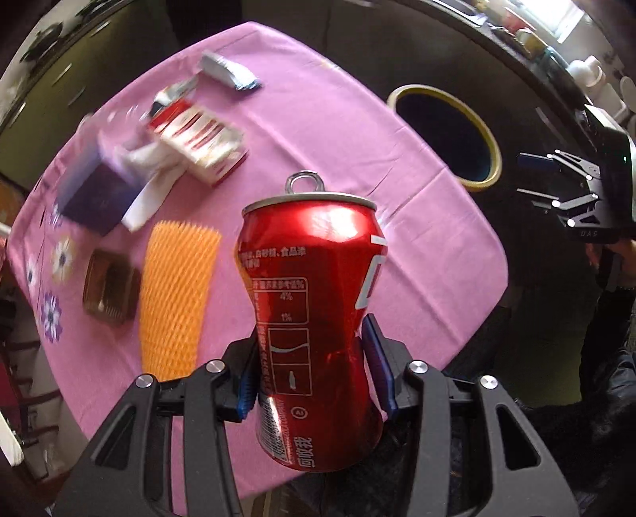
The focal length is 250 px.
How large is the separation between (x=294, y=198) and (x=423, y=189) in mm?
225

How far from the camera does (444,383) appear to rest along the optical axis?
6.5cm

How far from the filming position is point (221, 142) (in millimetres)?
208

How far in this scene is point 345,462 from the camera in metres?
0.07

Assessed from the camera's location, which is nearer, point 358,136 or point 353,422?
point 353,422

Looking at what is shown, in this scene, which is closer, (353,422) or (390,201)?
(353,422)

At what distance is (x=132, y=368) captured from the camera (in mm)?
189

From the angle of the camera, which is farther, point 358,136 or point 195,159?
point 358,136

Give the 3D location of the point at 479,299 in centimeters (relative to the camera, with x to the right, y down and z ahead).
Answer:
(19.1, 4.5, 23.6)

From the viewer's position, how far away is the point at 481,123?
35.1cm

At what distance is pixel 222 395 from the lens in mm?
69

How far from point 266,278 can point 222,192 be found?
0.19 metres

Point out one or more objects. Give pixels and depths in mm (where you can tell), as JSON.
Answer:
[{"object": "pink tablecloth", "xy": [318, 131], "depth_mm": 260}, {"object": "small brown tray", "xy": [109, 292], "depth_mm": 183}, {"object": "orange foam net", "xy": [175, 294]}, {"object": "red-and-white carton", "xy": [199, 139], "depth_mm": 204}, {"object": "red soda can", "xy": [314, 318], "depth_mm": 82}]

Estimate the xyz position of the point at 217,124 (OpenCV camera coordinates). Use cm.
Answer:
(-10.2, -14.2, 21.2)

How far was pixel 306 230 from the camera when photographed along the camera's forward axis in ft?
0.27

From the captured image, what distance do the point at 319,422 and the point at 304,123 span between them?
29.2 centimetres

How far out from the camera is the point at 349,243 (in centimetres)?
8.3

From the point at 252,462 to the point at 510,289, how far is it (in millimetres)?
1356
